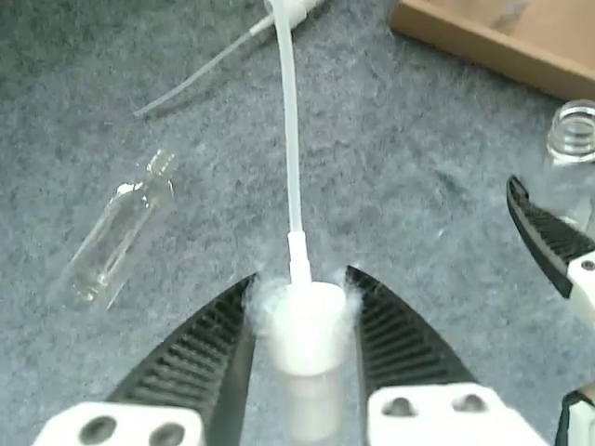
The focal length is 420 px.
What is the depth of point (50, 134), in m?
0.28
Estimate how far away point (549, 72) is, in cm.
23.1
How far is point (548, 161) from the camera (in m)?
0.19
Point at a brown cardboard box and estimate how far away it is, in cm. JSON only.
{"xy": [548, 36], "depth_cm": 25.8}
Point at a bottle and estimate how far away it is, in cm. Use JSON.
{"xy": [98, 271], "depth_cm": 28.3}
